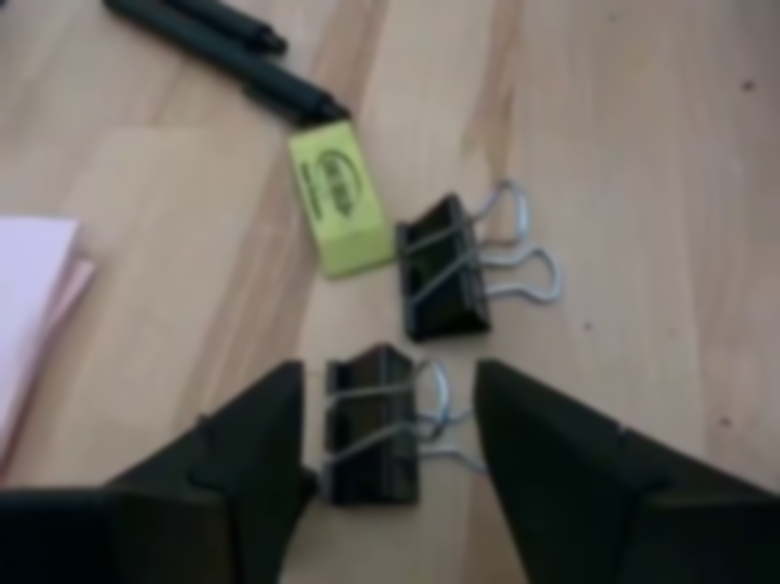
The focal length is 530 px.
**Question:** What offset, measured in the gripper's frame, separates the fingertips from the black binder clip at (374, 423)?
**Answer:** 0.2 cm left, then 1.4 cm down, then 0.5 cm forward

